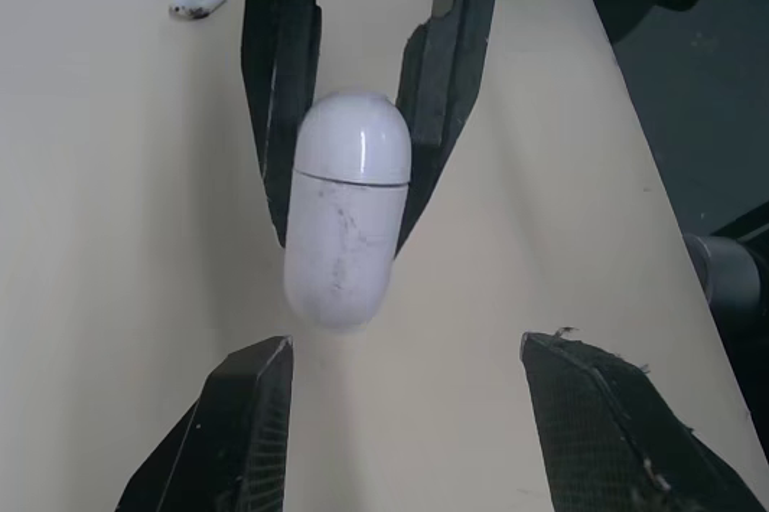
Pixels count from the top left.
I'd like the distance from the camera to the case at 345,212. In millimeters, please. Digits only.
96
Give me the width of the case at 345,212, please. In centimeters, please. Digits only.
2.0
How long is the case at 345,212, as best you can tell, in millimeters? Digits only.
41
